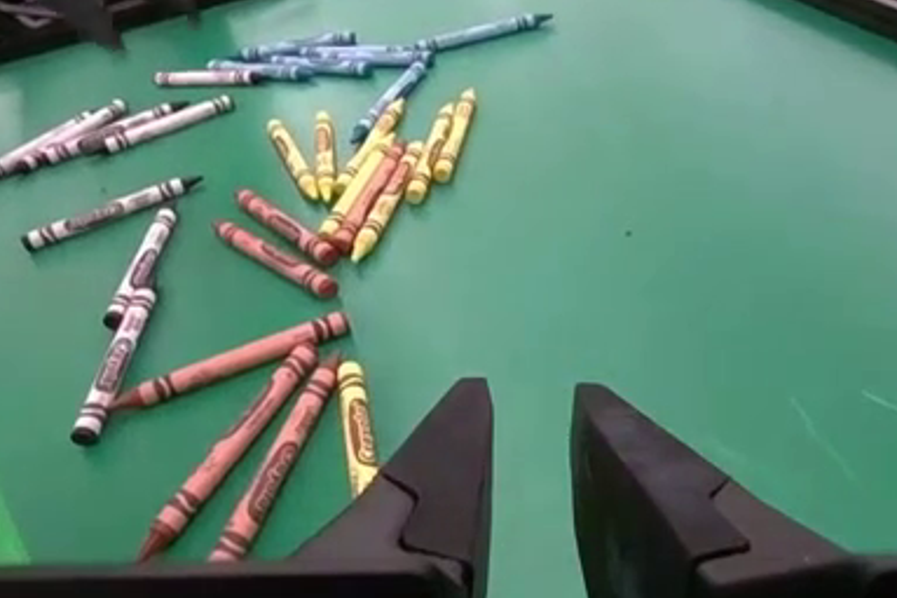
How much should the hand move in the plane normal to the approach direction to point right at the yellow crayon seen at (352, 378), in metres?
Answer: 0.050 meters left, 0.068 meters down.
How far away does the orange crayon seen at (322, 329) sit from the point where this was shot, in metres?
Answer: ~0.296 meters.
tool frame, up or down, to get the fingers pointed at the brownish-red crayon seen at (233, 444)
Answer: Down.
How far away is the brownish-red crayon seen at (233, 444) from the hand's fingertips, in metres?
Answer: ~0.172 meters.
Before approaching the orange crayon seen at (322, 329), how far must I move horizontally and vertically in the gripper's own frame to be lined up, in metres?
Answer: 0.065 meters left, 0.061 meters down.
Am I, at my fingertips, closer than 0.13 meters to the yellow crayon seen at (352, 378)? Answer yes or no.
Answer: No.
